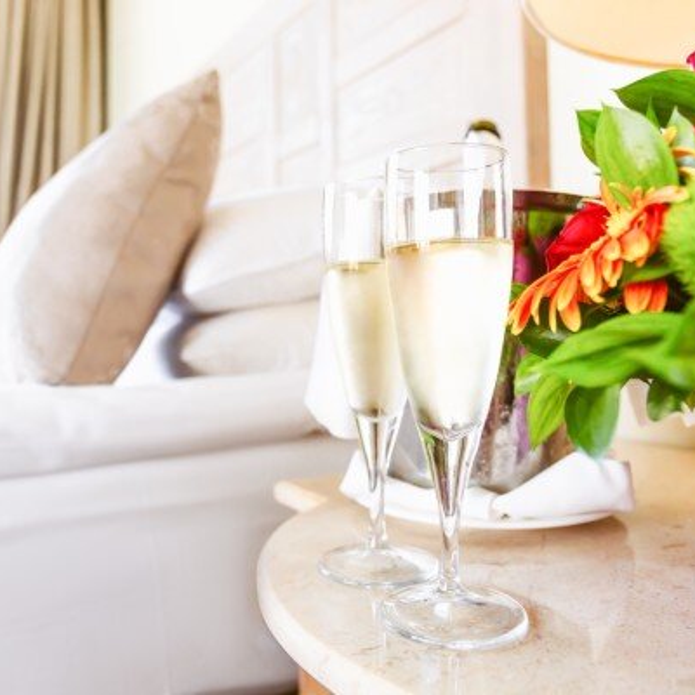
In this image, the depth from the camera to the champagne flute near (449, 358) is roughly 0.484 meters.
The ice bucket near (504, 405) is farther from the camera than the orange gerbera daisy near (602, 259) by 0.236 meters.
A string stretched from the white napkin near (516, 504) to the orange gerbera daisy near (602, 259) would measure 0.235 meters.
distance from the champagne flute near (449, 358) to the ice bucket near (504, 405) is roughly 0.185 meters
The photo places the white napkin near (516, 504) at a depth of 0.616 meters.
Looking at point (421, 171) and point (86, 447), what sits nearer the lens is point (421, 171).
